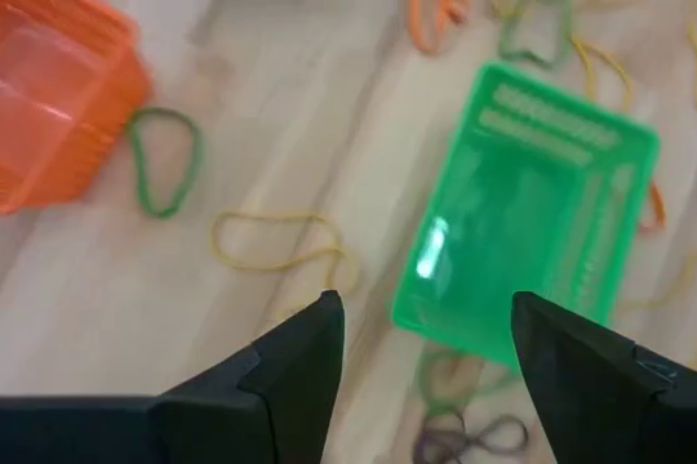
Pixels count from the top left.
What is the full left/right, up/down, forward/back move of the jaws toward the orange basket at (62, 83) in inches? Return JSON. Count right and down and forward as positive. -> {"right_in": -8.2, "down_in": -2.2, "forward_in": 6.6}
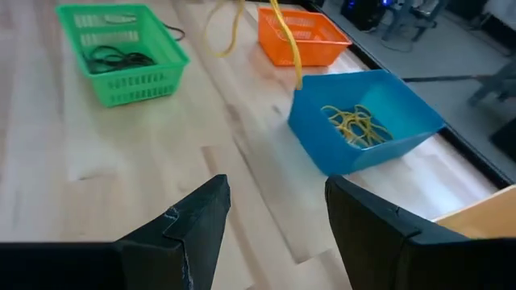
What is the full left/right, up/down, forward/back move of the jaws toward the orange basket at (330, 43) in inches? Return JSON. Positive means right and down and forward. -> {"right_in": 4.6, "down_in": -2.3, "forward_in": 15.2}
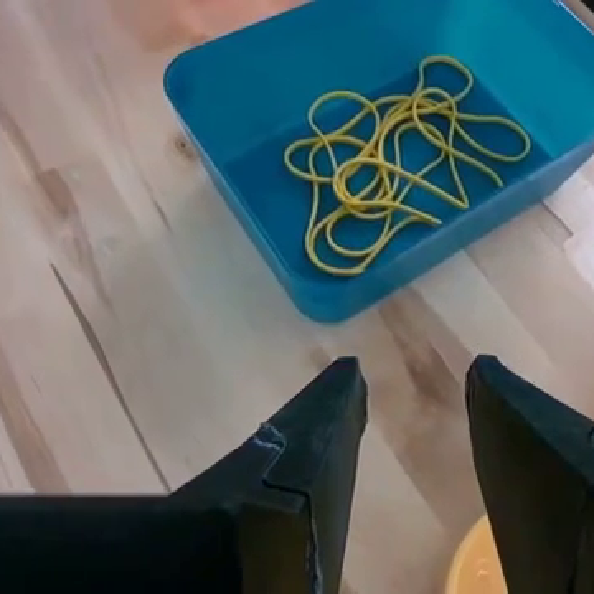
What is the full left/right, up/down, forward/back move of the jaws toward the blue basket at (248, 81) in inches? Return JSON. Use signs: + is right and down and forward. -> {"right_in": -2.7, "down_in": -2.3, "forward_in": 6.9}
